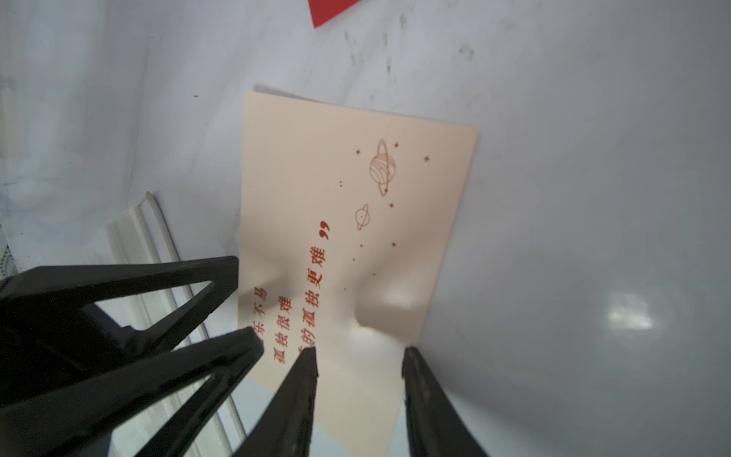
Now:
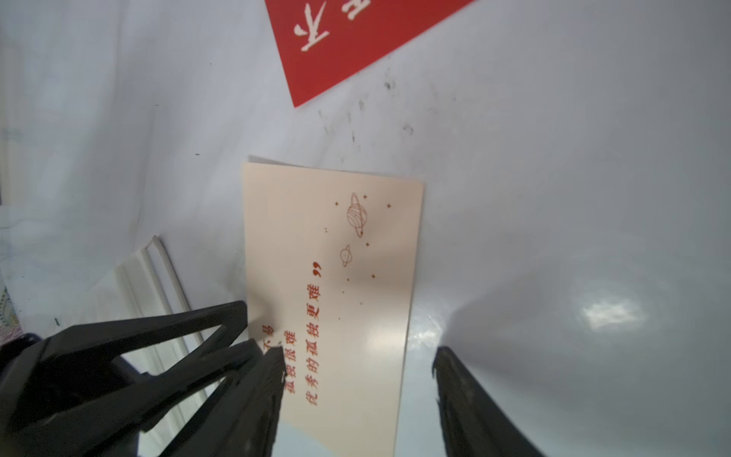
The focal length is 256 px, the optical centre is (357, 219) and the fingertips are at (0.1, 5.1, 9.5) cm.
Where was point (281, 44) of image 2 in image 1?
out of view
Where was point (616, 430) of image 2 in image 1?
out of view
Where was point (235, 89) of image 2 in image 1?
[243, 7]
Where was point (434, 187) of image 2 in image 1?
[491, 134]
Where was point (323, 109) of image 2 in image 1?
[351, 30]
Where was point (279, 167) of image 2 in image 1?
[290, 101]
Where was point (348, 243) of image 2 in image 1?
[366, 202]
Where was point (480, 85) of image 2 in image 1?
out of view
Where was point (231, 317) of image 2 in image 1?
[221, 273]
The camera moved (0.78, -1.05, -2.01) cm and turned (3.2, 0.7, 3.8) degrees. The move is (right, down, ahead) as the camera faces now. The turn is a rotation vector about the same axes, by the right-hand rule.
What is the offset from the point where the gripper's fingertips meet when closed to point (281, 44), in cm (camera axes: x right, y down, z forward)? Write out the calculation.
Match in image 1: out of view, so can't triangulate
Estimated depth ≈ 11.4 cm
Right of the camera ≈ -3.4 cm
Down from the camera ≈ -7.3 cm
Offset = (right, down, depth) − fingertips = (-3.4, -7.3, 11.4) − (0.1, 5.1, 9.5) = (-3.5, -12.4, 1.9) cm
Would the fingertips close on that exact spot? no
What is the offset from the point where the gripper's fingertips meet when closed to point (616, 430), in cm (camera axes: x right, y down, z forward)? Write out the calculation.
Match in image 1: out of view, so can't triangulate
Estimated depth ≈ 8.2 cm
Right of the camera ≈ 8.4 cm
Down from the camera ≈ 6.3 cm
Offset = (right, down, depth) − fingertips = (8.4, 6.3, 8.2) − (0.1, 5.1, 9.5) = (8.3, 1.2, -1.3) cm
Would the fingertips close on that exact spot? no
